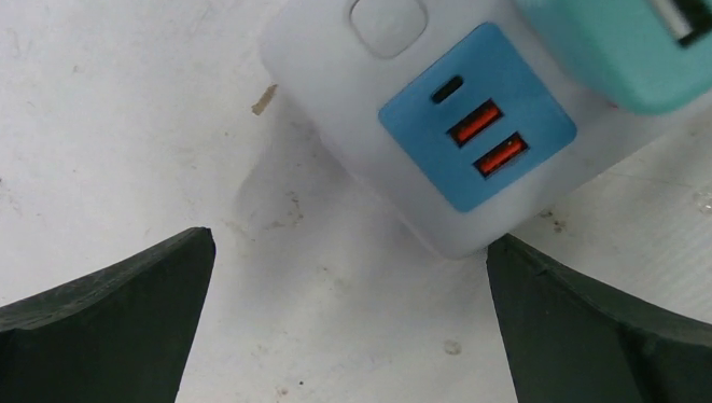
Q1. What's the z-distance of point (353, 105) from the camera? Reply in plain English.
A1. From the lens, point (353, 105) is about 0.106 meters away.

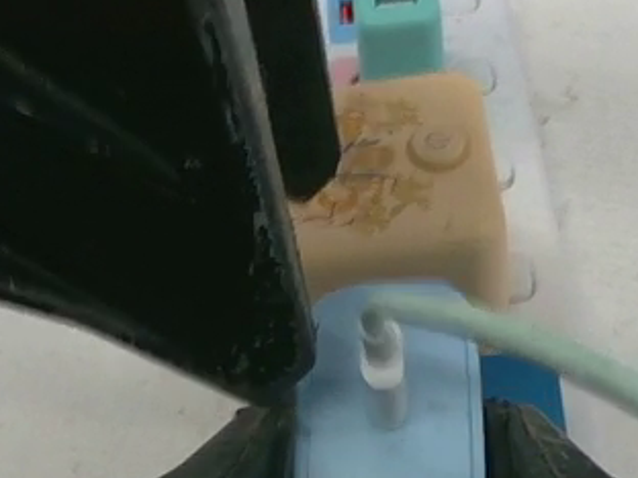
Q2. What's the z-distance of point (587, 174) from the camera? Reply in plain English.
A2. From the lens, point (587, 174) is about 0.313 meters away.

